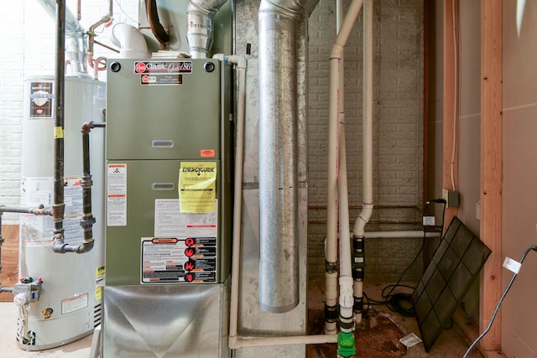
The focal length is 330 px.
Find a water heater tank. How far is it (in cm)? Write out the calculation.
Location: (39, 267)
Edge pixels: (54, 345), (67, 76)
Apparent size = √((67 - 54)² + (345 - 76)²) = 269 px
Physical size ≈ 117.4 cm
Distance = focal length · physical size / apparent size = 330 · 117.4 / 269 = 144.0 cm
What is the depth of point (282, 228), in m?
1.091
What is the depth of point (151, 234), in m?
1.128
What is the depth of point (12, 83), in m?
1.889
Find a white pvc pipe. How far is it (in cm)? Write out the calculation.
Location: (236, 232)
Edge pixels: (226, 56), (263, 345)
Apparent size = √((263 - 226)² + (345 - 56)²) = 291 px
Physical size ≈ 104.6 cm
Distance = focal length · physical size / apparent size = 330 · 104.6 / 291 = 118.6 cm
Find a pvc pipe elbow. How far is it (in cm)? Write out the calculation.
Location: (129, 41)
Edge pixels: (113, 25), (144, 57)
Apparent size = √((144 - 113)² + (57 - 25)²) = 45 px
Physical size ≈ 17.1 cm
Distance = focal length · physical size / apparent size = 330 · 17.1 / 45 = 125.4 cm
